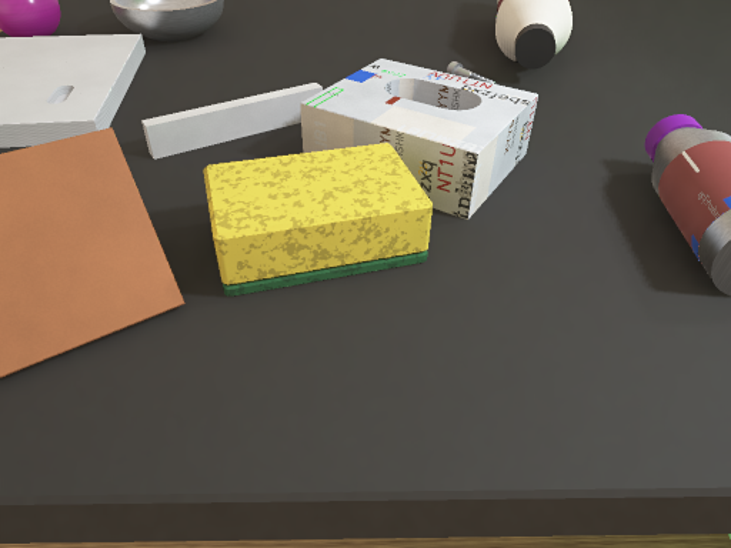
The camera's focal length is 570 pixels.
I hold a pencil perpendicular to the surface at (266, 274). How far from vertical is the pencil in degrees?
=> 85°
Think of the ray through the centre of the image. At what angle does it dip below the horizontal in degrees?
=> 40°
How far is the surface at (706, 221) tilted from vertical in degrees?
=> 16°
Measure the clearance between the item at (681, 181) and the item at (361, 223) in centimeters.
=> 12.2 centimeters
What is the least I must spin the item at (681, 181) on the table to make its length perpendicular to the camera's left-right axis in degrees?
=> 3°
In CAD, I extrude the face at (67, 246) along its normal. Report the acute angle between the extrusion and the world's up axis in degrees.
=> 53°
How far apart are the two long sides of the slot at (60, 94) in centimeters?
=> 1.3 centimeters
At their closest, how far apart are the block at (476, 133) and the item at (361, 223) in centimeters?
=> 0.4 centimeters
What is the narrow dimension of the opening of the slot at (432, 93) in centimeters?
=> 3.2 centimeters
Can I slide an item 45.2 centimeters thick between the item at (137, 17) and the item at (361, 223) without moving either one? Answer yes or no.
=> No
